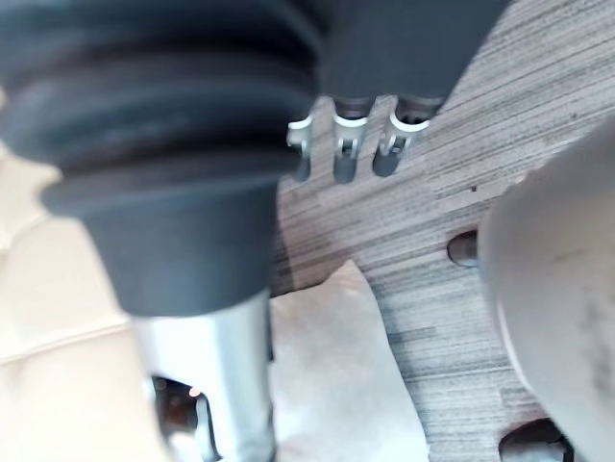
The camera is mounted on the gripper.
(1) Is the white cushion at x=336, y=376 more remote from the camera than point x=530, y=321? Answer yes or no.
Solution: Yes.
